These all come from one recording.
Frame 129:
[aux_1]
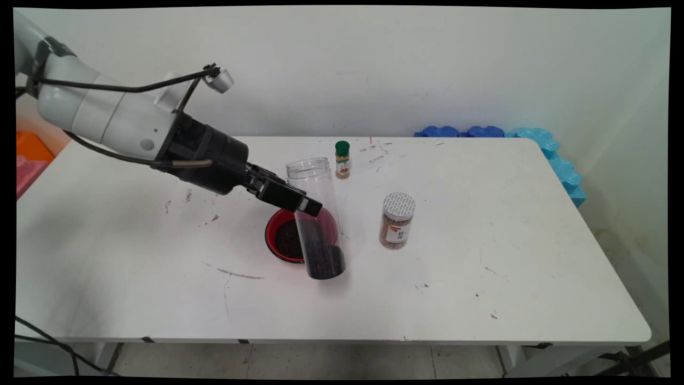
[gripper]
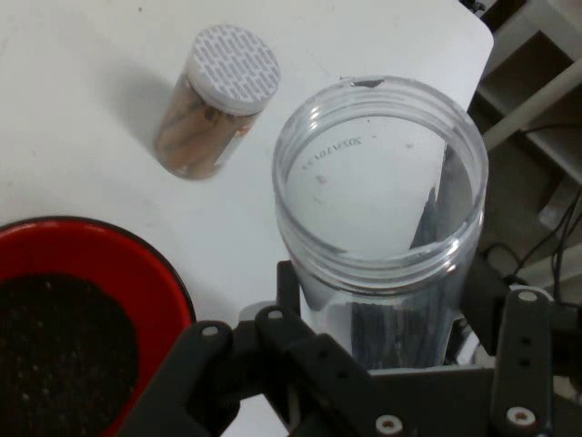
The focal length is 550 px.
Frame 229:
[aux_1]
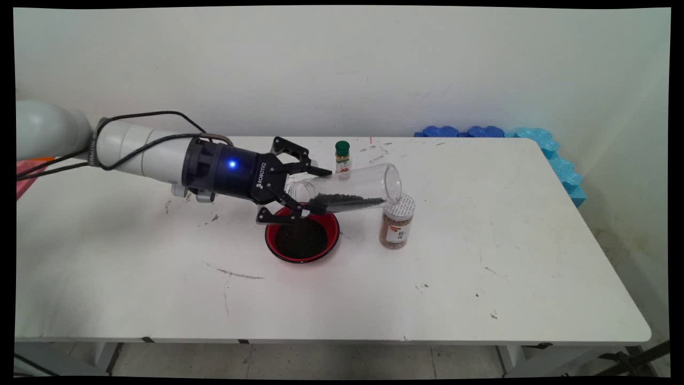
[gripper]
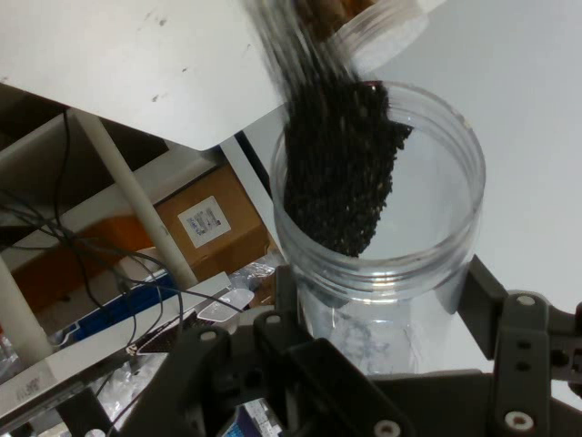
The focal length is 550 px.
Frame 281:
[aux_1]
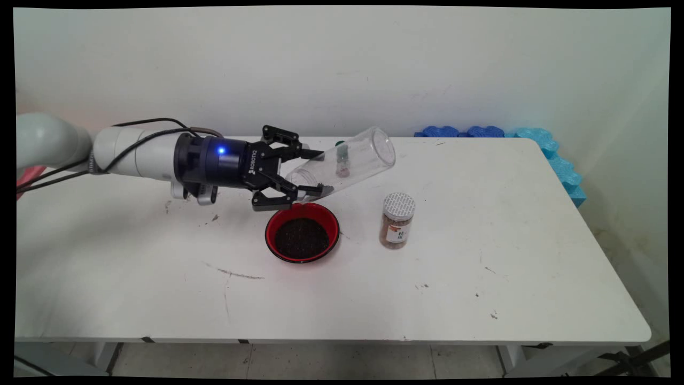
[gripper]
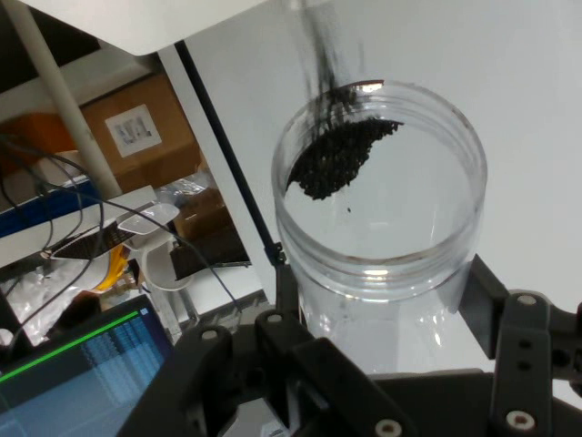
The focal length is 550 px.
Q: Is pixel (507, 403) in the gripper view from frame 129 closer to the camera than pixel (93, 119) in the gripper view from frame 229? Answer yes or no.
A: Yes.
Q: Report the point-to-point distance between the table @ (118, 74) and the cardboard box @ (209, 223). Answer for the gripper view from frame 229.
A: 92.0 cm.
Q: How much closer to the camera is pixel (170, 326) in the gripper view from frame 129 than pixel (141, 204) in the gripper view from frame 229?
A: 78.5 cm.
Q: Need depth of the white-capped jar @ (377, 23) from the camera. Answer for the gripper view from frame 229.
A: 30.4 cm.
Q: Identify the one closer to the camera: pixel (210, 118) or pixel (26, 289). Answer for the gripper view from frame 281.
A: Pixel (210, 118).
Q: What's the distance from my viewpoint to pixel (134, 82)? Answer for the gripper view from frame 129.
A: 47.4 cm.
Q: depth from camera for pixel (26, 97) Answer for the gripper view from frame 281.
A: 113.7 cm.
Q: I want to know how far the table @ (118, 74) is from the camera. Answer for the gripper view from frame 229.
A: 44.7 cm.
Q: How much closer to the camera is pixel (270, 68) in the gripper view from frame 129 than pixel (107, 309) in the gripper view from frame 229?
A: 90.5 cm.
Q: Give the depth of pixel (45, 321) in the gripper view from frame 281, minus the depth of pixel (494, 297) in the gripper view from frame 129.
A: 168.4 cm.
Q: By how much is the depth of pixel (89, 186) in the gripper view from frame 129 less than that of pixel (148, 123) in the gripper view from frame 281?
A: 87.9 cm.
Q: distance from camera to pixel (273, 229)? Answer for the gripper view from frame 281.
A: 113.3 cm.
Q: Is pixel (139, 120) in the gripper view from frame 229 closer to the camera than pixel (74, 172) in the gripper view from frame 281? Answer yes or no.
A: Yes.
